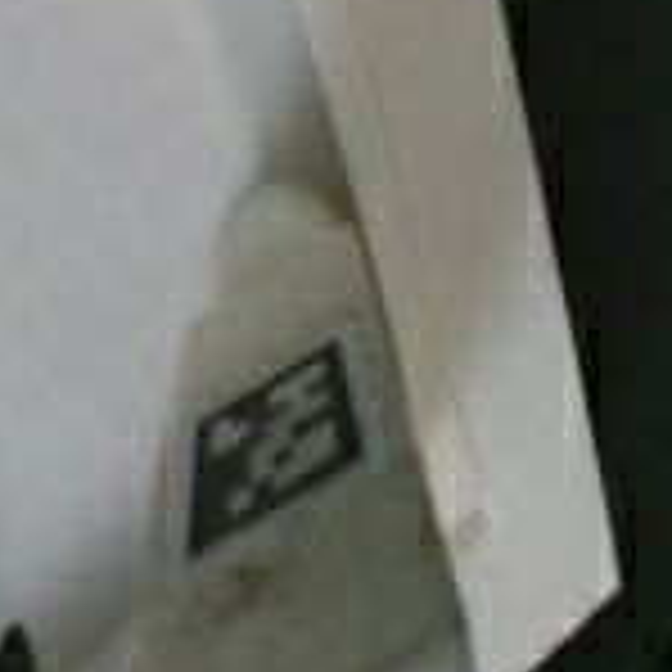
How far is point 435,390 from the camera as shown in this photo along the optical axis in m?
0.12

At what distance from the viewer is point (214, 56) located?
0.433 feet

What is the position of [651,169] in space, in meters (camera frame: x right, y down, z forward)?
(0.065, -0.019, 0.153)

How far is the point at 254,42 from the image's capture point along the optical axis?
133 mm

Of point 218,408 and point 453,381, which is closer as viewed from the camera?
point 218,408

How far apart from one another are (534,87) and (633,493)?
0.06m

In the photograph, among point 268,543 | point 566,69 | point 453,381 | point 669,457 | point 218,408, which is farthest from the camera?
point 669,457

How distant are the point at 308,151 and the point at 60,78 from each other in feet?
0.15

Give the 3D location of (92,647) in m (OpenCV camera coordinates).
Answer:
(-0.053, 0.038, 0.153)

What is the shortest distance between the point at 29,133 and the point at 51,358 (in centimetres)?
2.6

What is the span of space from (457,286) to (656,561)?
0.270 ft

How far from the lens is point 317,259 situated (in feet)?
0.37

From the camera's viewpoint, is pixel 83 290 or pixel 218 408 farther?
pixel 83 290

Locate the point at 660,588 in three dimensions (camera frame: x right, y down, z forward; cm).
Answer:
(7.6, 3.3, 17.5)

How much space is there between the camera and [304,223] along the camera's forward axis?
0.433 feet

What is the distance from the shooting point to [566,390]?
12.9 cm

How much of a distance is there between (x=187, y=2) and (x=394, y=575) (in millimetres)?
87

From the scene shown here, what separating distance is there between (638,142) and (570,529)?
0.05 m

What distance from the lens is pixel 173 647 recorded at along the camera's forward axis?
7.0 centimetres

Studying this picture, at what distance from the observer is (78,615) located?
0.15m

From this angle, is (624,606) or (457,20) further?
(624,606)

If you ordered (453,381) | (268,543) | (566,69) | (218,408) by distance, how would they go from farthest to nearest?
(566,69), (453,381), (218,408), (268,543)

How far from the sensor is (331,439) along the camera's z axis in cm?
8.1
